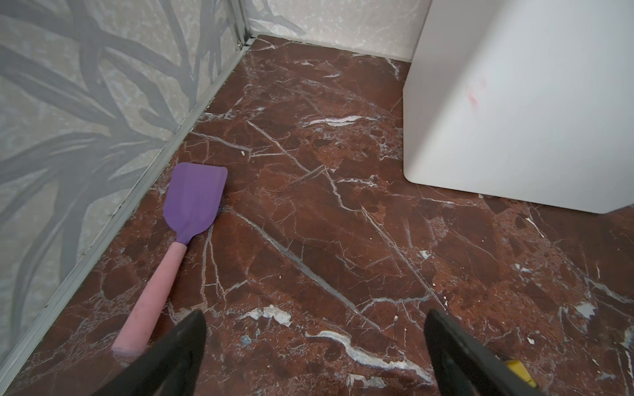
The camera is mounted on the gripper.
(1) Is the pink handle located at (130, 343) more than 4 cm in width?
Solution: no
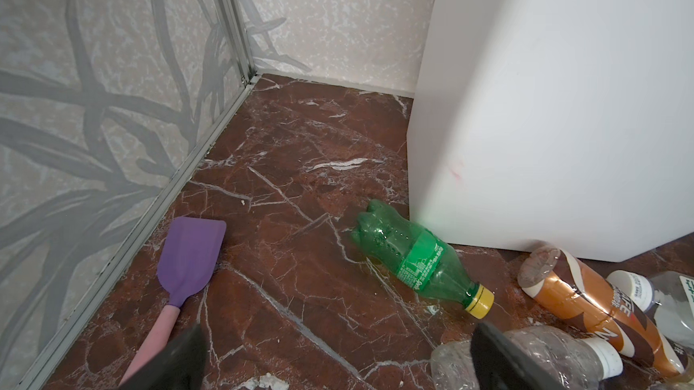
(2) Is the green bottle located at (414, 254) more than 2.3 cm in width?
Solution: yes
